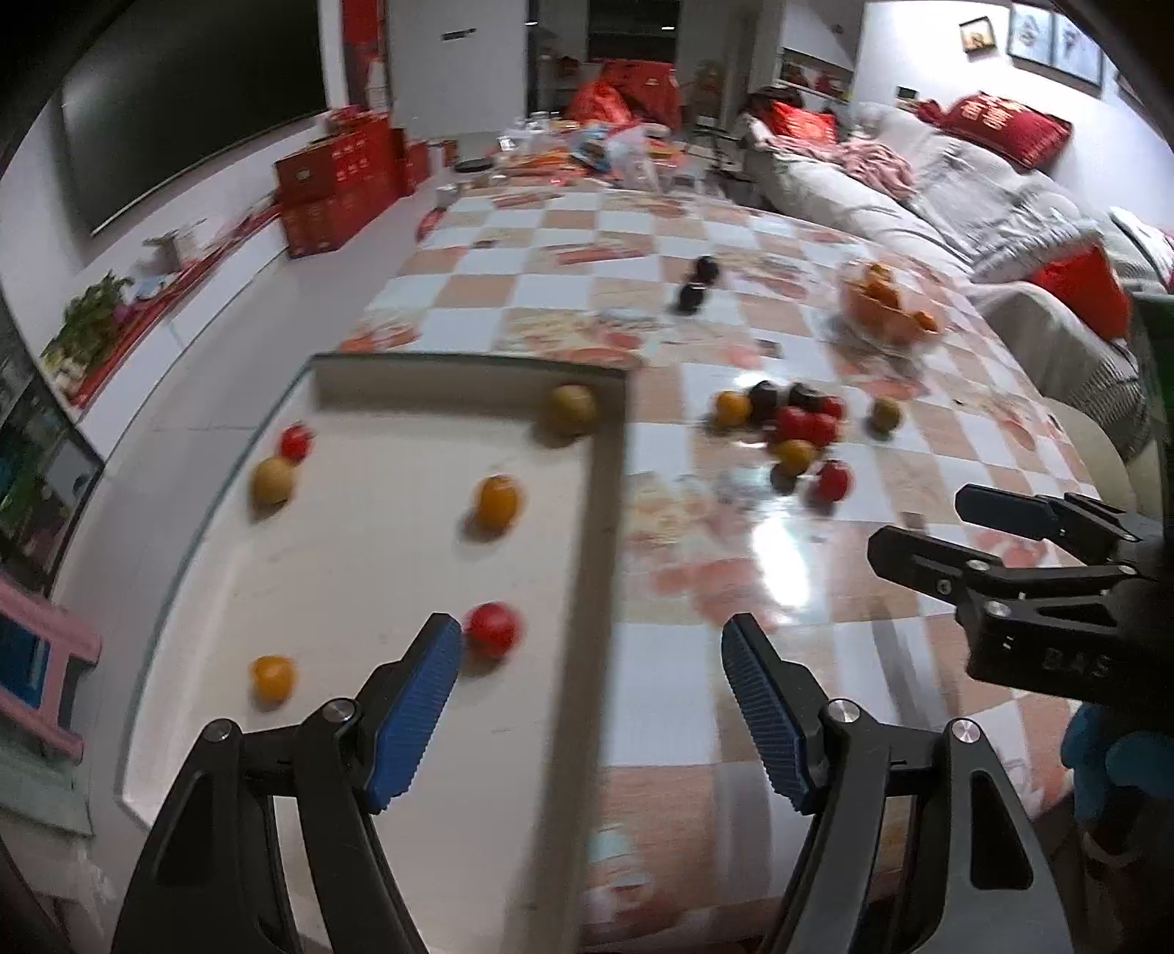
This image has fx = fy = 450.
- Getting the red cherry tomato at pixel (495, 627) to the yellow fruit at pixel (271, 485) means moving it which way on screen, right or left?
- Left.
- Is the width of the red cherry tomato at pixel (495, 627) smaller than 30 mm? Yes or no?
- Yes.
